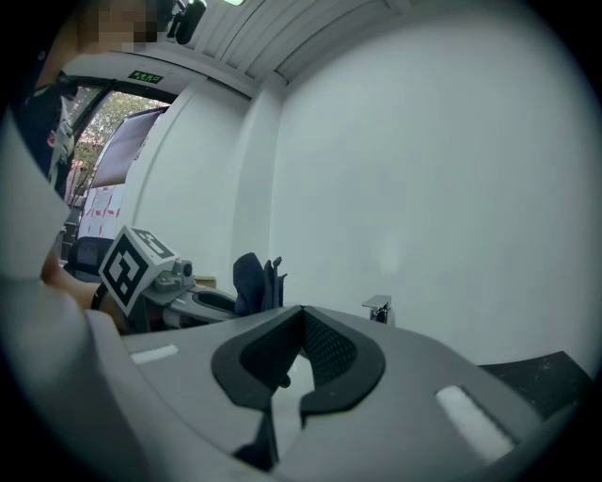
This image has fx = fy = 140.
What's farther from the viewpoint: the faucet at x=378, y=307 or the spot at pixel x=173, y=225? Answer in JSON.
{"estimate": "spot at pixel x=173, y=225"}
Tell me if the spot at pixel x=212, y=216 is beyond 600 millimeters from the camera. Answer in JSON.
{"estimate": true}
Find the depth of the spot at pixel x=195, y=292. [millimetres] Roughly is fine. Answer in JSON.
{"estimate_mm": 144}
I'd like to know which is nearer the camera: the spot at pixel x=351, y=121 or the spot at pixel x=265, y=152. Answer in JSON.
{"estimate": "spot at pixel x=351, y=121"}
